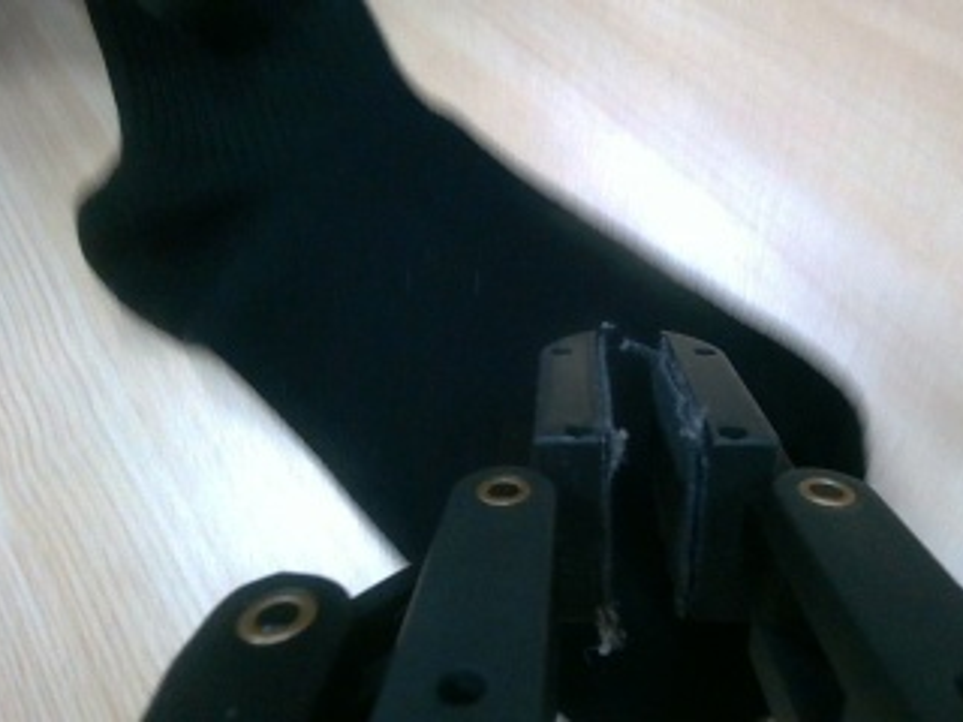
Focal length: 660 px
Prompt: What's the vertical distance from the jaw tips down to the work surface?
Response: 1.9cm

